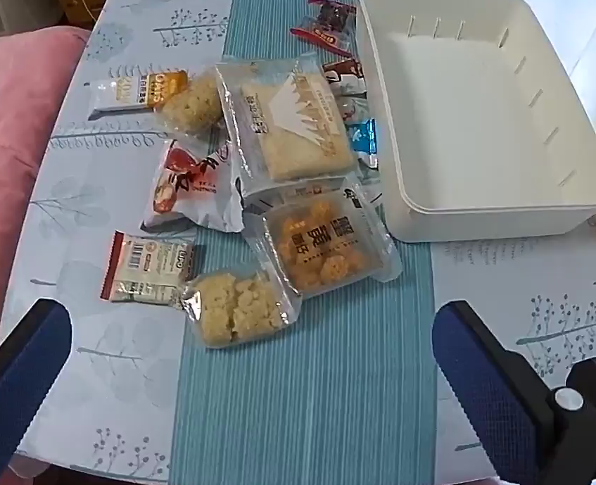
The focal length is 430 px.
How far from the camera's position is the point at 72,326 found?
381 mm

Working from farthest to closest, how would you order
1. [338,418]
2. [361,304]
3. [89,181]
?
[89,181] → [361,304] → [338,418]

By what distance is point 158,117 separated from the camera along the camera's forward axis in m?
0.44

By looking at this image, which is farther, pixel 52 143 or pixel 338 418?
pixel 52 143

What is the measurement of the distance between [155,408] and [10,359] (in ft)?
1.02

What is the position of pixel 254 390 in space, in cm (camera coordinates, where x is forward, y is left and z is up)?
(37.0, 3.6, -13.2)

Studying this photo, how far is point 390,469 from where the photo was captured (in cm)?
34.6

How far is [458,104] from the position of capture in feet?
1.64

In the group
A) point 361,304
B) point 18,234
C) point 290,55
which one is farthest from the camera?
point 18,234

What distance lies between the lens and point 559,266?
16.62 inches

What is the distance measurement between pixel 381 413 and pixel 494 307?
6.05 inches

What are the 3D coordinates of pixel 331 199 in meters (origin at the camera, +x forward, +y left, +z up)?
(0.402, -0.031, 0.039)

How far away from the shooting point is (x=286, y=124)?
0.40m

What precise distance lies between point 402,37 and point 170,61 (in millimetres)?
320

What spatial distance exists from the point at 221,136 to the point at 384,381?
1.022 feet

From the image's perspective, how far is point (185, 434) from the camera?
351 millimetres

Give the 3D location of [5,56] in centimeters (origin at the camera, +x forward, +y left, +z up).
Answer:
(68.5, 60.3, 37.0)

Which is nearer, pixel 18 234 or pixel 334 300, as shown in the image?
pixel 334 300

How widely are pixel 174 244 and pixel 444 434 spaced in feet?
1.03

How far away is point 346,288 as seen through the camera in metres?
0.41

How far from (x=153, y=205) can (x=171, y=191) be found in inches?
1.26

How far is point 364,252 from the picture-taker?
379 millimetres

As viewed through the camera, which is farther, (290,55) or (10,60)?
(10,60)
